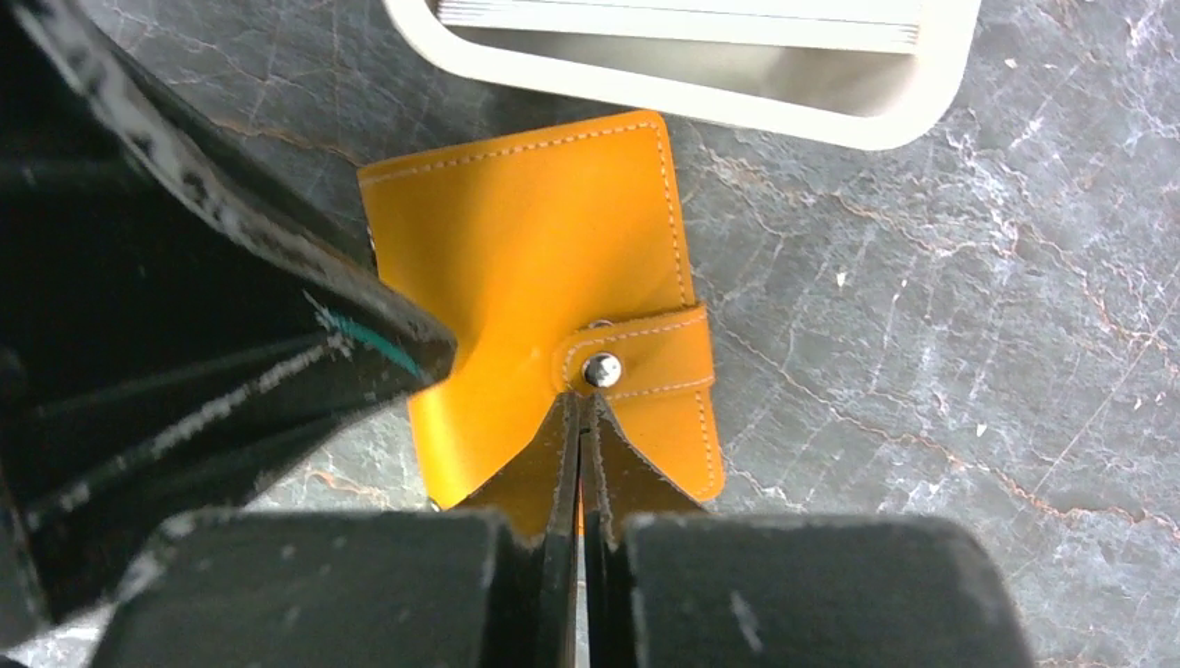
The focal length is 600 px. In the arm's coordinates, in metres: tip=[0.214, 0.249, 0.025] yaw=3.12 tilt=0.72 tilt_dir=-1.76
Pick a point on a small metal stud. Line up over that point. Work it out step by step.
Small metal stud: at (604, 368)
Spot straight below the gripper: (570, 382)
Offset right in the image: about 0.007 m
Offset up in the image: about 0.007 m
Image right, in the arm's axes = (cos(yaw), sin(yaw)) = (cos(3.12), sin(3.12)) = (-1.000, 0.022)
Image up, in the arm's axes = (-sin(yaw), cos(yaw)) = (-0.022, -1.000)
Move = offset right * image right + offset up * image up = 0.007 * (-1.000, 0.022) + 0.007 * (-0.022, -1.000) = (-0.007, -0.007) m
Target = tip + move = (0.214, 0.249) + (-0.007, -0.007) = (0.207, 0.242) m
Length of the move = sqrt((-0.007)^2 + (-0.007)^2) = 0.010 m
Lined up before the move (within 0.02 m)? 0.010 < 0.02, so yes
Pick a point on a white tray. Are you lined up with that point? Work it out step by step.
White tray: at (857, 117)
Spot straight below the gripper: (570, 382)
Offset right in the image: about 0.046 m
Offset up in the image: about 0.062 m
Image right, in the arm's axes = (cos(yaw), sin(yaw)) = (cos(3.12), sin(3.12)) = (-1.000, 0.022)
Image up, in the arm's axes = (-sin(yaw), cos(yaw)) = (-0.022, -1.000)
Move = offset right * image right + offset up * image up = 0.046 * (-1.000, 0.022) + 0.062 * (-0.022, -1.000) = (-0.047, -0.061) m
Target = tip + move = (0.214, 0.249) + (-0.047, -0.061) = (0.167, 0.188) m
Length of the move = sqrt((-0.047)^2 + (-0.061)^2) = 0.077 m
Lined up (within 0.02 m)? 0.077 >= 0.02, so no
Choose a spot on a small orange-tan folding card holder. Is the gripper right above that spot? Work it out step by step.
Small orange-tan folding card holder: at (526, 223)
Spot straight below the gripper: (570, 382)
Offset right in the image: about -0.012 m
Offset up in the image: about 0.044 m
Image right, in the arm's axes = (cos(yaw), sin(yaw)) = (cos(3.12), sin(3.12)) = (-1.000, 0.022)
Image up, in the arm's axes = (-sin(yaw), cos(yaw)) = (-0.022, -1.000)
Move = offset right * image right + offset up * image up = -0.012 * (-1.000, 0.022) + 0.044 * (-0.022, -1.000) = (0.011, -0.044) m
Target = tip + move = (0.214, 0.249) + (0.011, -0.044) = (0.225, 0.205) m
Length of the move = sqrt(0.011^2 + (-0.044)^2) = 0.045 m
Lined up (within 0.02 m)? 0.045 >= 0.02, so no
